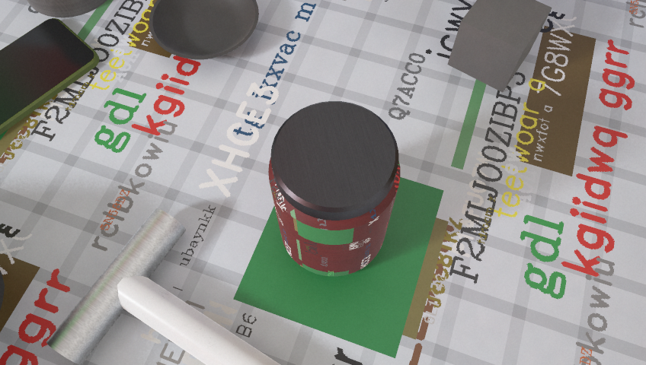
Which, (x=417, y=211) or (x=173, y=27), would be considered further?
(x=173, y=27)

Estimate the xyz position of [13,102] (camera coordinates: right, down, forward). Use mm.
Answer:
(-256, -66, 440)

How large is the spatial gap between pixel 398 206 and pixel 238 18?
22.8 centimetres

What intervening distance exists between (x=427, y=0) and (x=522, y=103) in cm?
13.5

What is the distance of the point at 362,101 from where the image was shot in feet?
1.47

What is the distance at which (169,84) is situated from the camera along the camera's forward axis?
0.46 m

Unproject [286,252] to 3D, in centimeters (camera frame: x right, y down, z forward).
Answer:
(-2.7, 5.1, 38.9)

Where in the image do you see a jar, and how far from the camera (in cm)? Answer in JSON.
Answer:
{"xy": [334, 185], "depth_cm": 28.5}

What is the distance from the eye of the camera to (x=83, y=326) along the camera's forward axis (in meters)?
0.34

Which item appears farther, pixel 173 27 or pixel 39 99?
pixel 173 27

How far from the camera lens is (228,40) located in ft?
1.55

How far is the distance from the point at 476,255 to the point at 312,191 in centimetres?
16.4

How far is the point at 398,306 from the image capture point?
37.1cm

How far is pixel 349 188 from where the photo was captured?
0.28 meters

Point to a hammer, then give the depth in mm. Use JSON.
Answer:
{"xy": [148, 305], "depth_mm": 347}

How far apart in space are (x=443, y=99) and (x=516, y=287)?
0.16 metres

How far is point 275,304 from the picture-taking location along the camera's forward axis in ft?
1.22

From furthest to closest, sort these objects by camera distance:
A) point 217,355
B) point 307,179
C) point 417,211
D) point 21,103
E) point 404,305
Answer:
point 21,103 → point 417,211 → point 404,305 → point 217,355 → point 307,179

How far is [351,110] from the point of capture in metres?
0.31
